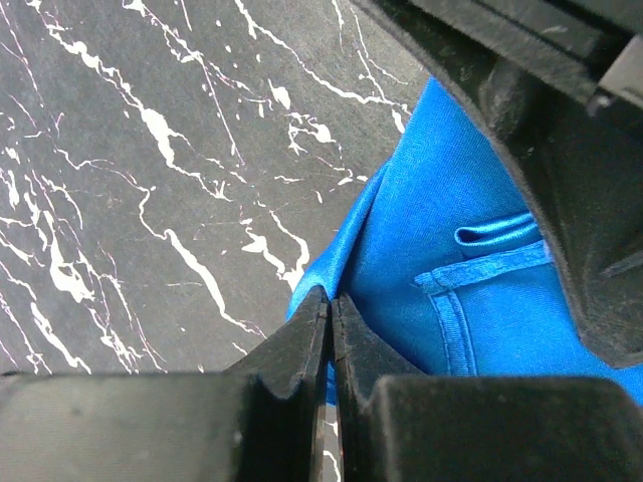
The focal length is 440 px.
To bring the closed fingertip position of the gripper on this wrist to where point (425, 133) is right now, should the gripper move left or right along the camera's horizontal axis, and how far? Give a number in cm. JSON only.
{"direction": "right", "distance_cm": 2.7}

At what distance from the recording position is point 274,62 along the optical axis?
0.164m

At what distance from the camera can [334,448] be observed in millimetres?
196

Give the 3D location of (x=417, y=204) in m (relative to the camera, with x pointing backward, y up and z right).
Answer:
(-0.132, 0.011, 0.030)

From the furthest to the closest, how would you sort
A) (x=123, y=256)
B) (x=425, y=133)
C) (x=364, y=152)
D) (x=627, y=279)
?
1. (x=123, y=256)
2. (x=364, y=152)
3. (x=425, y=133)
4. (x=627, y=279)

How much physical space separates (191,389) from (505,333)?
0.414 ft

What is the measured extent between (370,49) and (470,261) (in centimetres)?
7.8

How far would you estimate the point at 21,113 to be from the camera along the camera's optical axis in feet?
0.814

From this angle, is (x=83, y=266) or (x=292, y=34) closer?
(x=292, y=34)

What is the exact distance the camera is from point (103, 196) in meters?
0.231

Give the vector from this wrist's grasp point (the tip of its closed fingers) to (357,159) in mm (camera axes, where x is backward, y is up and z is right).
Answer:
(-8, 49, 10)

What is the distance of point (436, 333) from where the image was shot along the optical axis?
145 mm

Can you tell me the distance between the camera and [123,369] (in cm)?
26.1

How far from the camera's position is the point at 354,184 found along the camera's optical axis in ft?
0.524

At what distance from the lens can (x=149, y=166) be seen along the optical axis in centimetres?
20.9

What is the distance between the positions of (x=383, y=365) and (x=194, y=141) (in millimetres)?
145

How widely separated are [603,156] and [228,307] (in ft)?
0.546

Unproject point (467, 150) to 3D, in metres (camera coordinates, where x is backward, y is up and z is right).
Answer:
(-0.122, 0.026, 0.042)

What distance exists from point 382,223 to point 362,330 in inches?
1.77

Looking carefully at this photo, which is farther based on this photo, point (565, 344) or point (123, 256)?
point (123, 256)

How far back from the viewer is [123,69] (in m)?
0.202

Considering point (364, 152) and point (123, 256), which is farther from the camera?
point (123, 256)

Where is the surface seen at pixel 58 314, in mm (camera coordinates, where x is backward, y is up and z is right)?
(-281, -47, -167)

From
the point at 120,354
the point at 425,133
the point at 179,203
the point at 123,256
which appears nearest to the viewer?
the point at 425,133

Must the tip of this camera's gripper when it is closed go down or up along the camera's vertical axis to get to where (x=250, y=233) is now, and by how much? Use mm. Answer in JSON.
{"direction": "up", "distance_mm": 22}

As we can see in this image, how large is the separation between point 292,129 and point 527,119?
0.101 metres

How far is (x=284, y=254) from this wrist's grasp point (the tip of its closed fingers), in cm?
4.1
